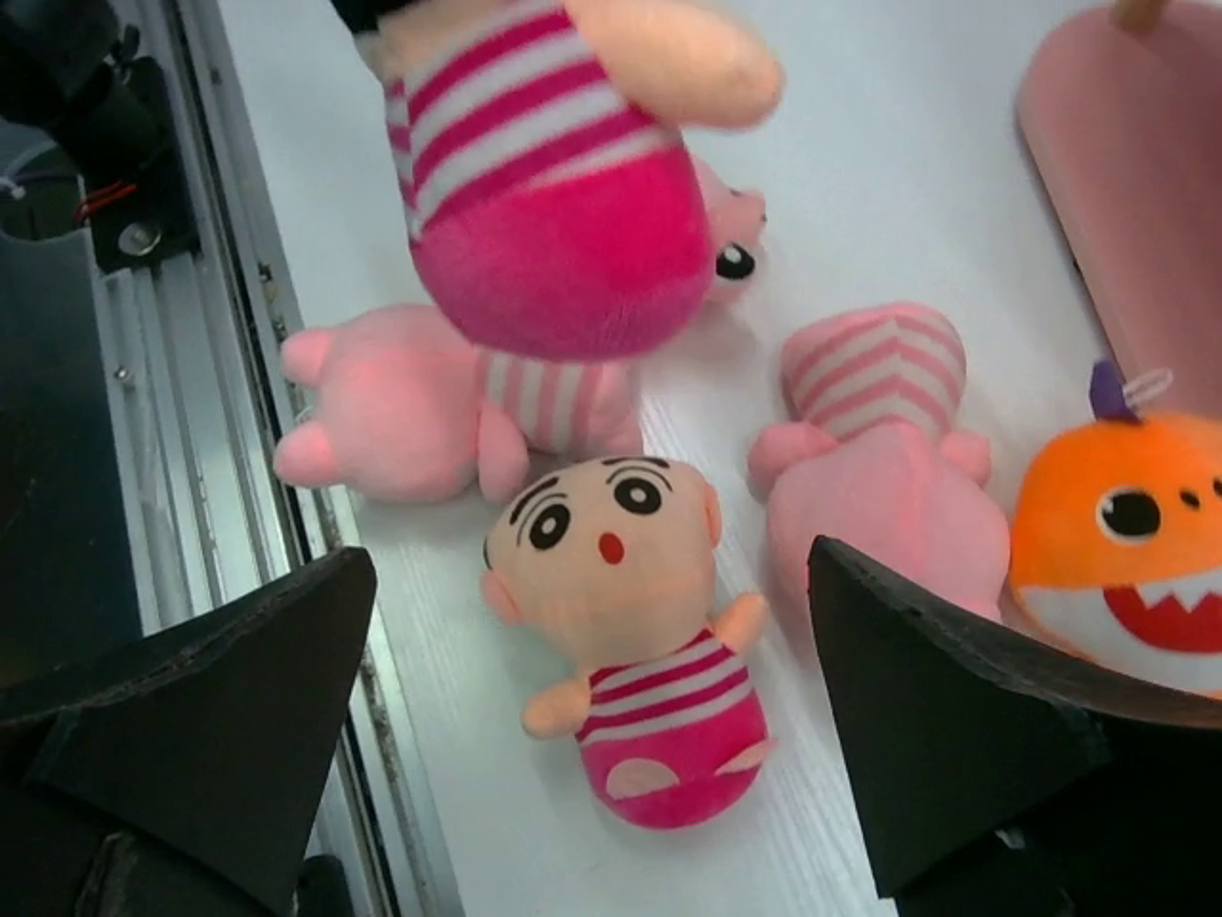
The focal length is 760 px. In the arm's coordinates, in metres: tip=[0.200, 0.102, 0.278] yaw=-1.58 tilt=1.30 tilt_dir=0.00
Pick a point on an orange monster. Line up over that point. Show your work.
Orange monster: at (1117, 516)
Where the gripper would land: (625, 696)
Gap right in the image ≈ 0.209 m
Gap up in the image ≈ 0.063 m
Image right, in the arm's axes = (cos(yaw), sin(yaw)) = (cos(-1.58), sin(-1.58)) = (-0.009, -1.000)
Image up, in the arm's axes = (-sin(yaw), cos(yaw)) = (1.000, -0.009)
Move = gap right × image right + gap up × image up = 0.209 × (-0.009, -1.000) + 0.063 × (1.000, -0.009) = (0.061, -0.210) m
Goal = tip + move = (0.200, 0.102) + (0.061, -0.210) = (0.261, -0.108) m
Length of the move = √(0.061² + (-0.210)²) = 0.219 m
Lined up before moving (within 0.02 m)? 0.219 ≥ 0.02, so no
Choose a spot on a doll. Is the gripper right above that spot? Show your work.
Doll: at (600, 554)
Where the gripper would land: (625, 696)
Gap right in the image ≈ -0.008 m
Gap up in the image ≈ 0.054 m
Image right, in the arm's axes = (cos(yaw), sin(yaw)) = (cos(-1.58), sin(-1.58)) = (-0.009, -1.000)
Image up, in the arm's axes = (-sin(yaw), cos(yaw)) = (1.000, -0.009)
Move = gap right × image right + gap up × image up = -0.008 × (-0.009, -1.000) + 0.054 × (1.000, -0.009) = (0.054, 0.008) m
Goal = tip + move = (0.200, 0.102) + (0.054, 0.008) = (0.254, 0.110) m
Length of the move = √(0.054² + 0.008²) = 0.055 m
Lined up (within 0.02 m)? 0.055 ≥ 0.02, so no
